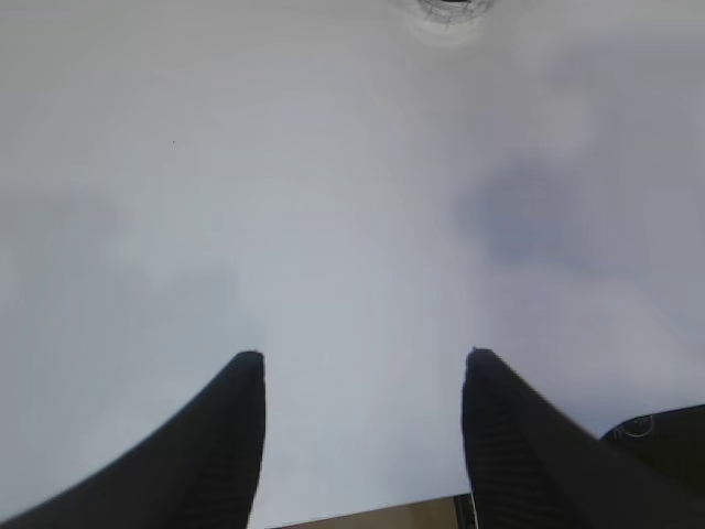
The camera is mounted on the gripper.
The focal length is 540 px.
[request] What's the depth to the spot at pixel (361, 505) in metres? No need to be exact.
[reply] ~0.33 meters
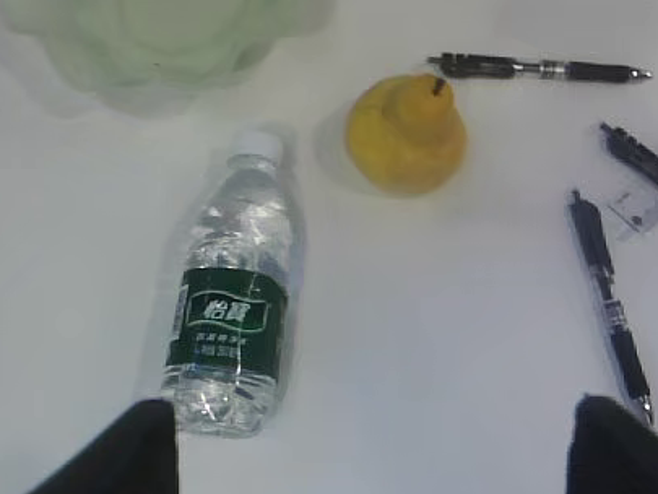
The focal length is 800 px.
[request] What's the depth to the spot at pixel (116, 168) in metres? No need to be exact.
[reply] ~0.53 meters
